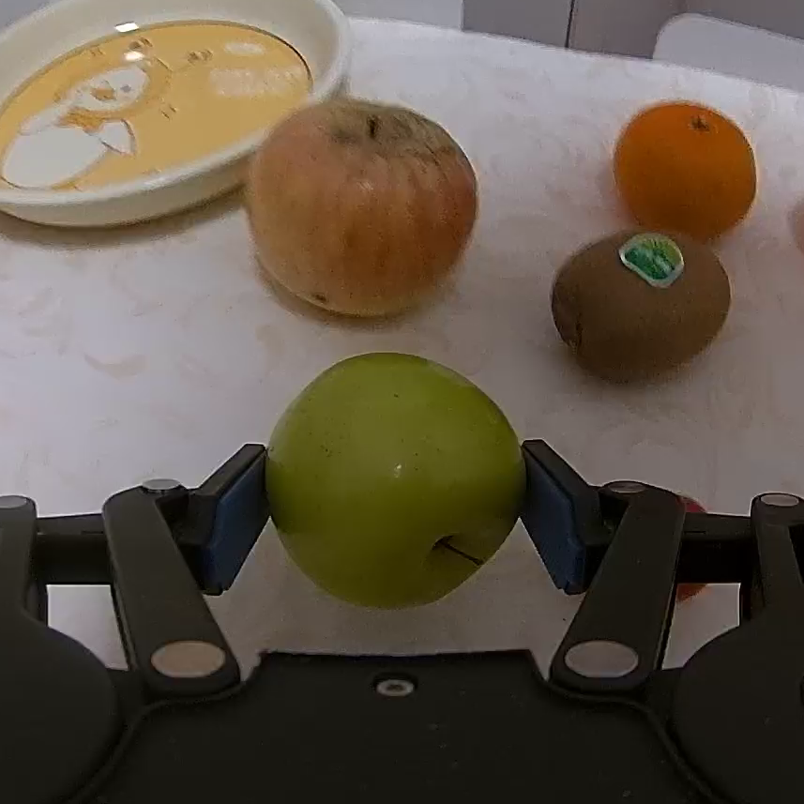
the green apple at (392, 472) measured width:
4.9 cm
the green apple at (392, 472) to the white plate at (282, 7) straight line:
29.0 cm
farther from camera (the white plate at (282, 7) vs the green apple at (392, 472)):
The white plate
